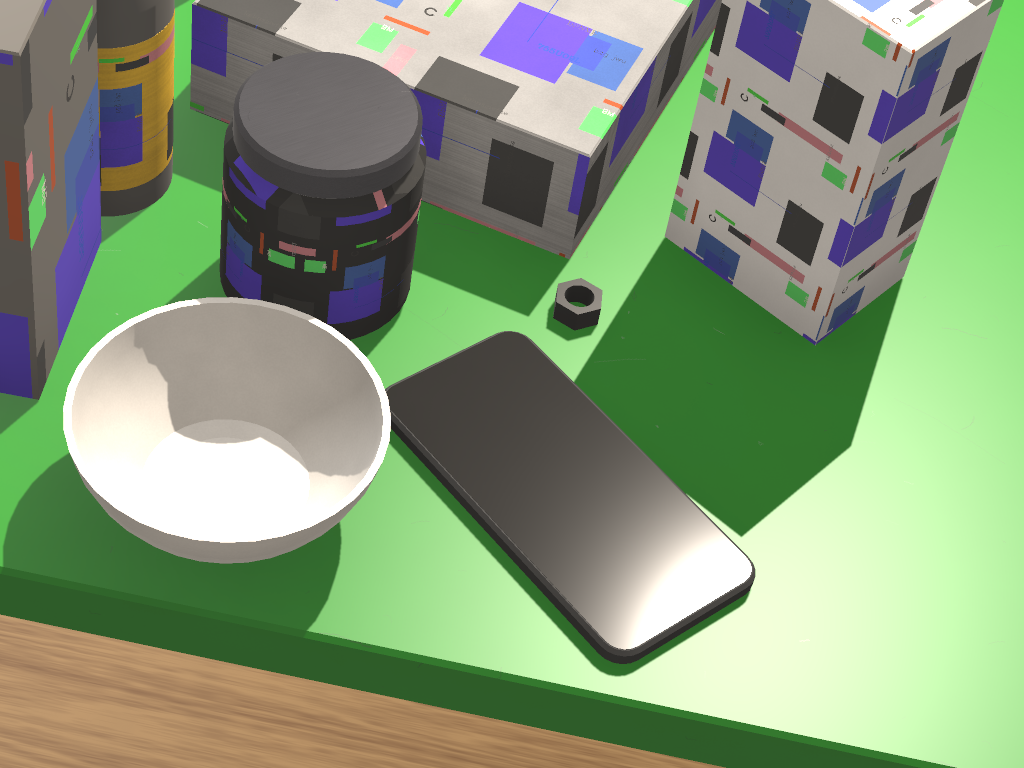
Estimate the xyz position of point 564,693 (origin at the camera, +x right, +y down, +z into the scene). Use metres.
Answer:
(0.019, 0.114, 0.801)

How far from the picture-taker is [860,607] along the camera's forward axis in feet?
2.764

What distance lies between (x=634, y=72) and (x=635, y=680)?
0.284 metres

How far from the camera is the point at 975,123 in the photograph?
1.051 m

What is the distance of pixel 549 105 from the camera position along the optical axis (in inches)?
36.43

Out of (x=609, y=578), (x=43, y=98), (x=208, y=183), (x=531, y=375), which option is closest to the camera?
(x=43, y=98)

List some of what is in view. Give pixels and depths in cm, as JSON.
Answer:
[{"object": "nut", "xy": [580, 295], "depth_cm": 93.2}, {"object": "jar", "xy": [323, 190], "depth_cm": 83.4}]

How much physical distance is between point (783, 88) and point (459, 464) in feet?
0.654

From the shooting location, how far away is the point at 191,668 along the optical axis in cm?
154.1

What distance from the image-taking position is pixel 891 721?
2.651ft

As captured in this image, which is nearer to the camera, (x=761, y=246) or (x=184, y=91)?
(x=761, y=246)

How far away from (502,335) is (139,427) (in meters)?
0.158

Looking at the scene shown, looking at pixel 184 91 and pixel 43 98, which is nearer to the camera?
pixel 43 98

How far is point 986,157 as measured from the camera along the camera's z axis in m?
1.035

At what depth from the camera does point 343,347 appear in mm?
841

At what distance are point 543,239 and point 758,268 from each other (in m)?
0.094

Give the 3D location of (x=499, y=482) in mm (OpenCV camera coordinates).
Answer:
(-5, 39, 851)

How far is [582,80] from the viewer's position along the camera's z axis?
0.939 meters
